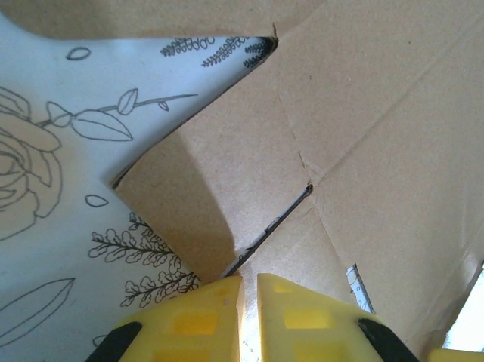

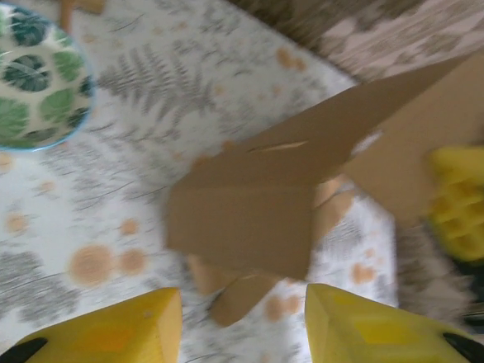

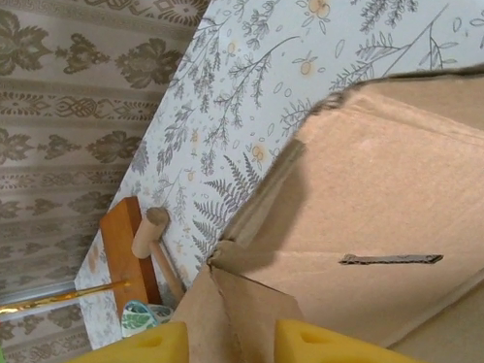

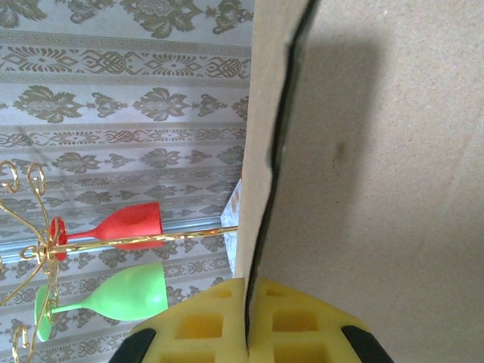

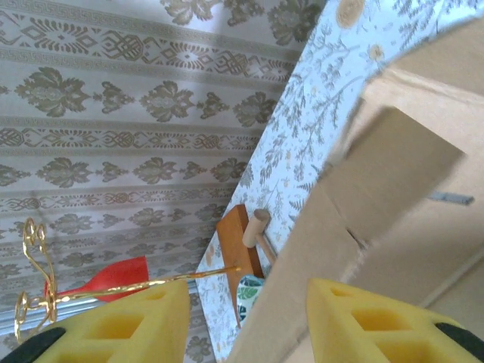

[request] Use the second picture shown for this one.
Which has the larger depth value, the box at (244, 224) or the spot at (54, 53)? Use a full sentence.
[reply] From the camera's viewpoint, the farther of the box at (244, 224) and the spot at (54, 53) is the spot at (54, 53).
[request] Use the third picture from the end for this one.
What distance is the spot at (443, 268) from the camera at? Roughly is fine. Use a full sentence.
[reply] The camera's distance to the spot at (443, 268) comes out to 0.17 m.
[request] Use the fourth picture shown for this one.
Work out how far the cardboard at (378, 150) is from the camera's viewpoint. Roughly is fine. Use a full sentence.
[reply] The camera's distance to the cardboard at (378, 150) comes out to 0.12 m.
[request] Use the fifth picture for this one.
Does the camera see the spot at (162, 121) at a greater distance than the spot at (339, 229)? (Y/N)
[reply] Y
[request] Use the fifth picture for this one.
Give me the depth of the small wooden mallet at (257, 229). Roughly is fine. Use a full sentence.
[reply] The camera is separated from the small wooden mallet at (257, 229) by 0.48 m.
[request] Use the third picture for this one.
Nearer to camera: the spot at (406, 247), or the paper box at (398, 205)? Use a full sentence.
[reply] The spot at (406, 247) and the paper box at (398, 205) differ in depth, and the closer of them is the paper box at (398, 205).
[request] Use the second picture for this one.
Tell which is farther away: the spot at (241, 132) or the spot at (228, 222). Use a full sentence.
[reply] When the spot at (241, 132) and the spot at (228, 222) are compared by camera distance, the farther is the spot at (241, 132).
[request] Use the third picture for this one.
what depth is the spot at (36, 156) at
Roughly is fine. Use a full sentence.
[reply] Measured from the camera, the spot at (36, 156) is 0.45 m away.
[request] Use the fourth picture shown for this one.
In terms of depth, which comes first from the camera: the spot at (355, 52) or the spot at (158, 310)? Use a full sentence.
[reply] Between the spot at (158, 310) and the spot at (355, 52), the nearer to the camera turns out to be the spot at (355, 52).
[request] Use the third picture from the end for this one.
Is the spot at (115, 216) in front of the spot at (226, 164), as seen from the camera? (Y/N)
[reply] N
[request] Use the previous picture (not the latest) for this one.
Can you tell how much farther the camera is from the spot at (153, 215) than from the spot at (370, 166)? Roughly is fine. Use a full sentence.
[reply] Relative to the camera, the spot at (153, 215) is deeper than the spot at (370, 166) by 0.38 m.
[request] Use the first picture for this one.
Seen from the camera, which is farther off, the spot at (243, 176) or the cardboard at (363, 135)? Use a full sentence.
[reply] Ranking the spot at (243, 176) and the cardboard at (363, 135) by depth, the farther comes out as the cardboard at (363, 135).
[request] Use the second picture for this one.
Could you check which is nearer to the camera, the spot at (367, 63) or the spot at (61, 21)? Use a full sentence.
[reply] Of the spot at (367, 63) and the spot at (61, 21), the one in front from the camera's view is the spot at (61, 21).
